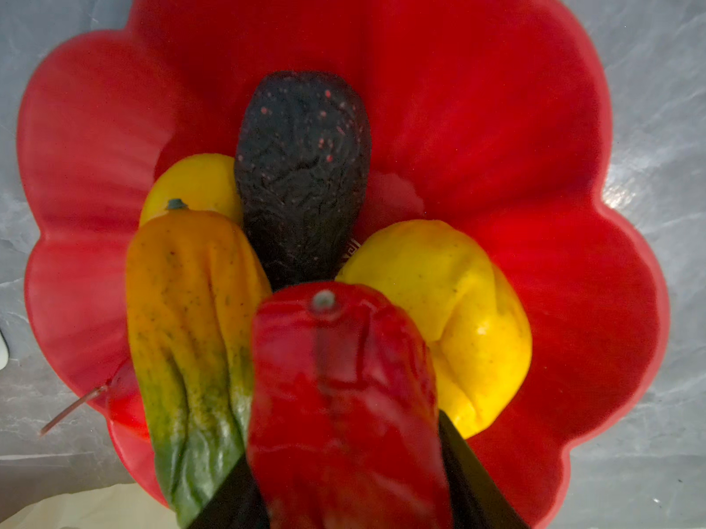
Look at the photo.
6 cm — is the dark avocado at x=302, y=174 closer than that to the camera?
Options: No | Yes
No

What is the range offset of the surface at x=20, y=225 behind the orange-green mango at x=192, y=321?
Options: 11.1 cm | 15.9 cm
11.1 cm

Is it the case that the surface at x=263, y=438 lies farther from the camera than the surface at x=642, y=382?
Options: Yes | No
No

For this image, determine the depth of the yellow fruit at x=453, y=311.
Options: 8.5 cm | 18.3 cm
8.5 cm

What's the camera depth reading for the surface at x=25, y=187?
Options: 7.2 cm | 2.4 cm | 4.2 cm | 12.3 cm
12.3 cm

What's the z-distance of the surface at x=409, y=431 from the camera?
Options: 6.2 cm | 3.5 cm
6.2 cm

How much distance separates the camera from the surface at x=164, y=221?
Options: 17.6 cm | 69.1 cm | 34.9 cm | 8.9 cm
8.9 cm

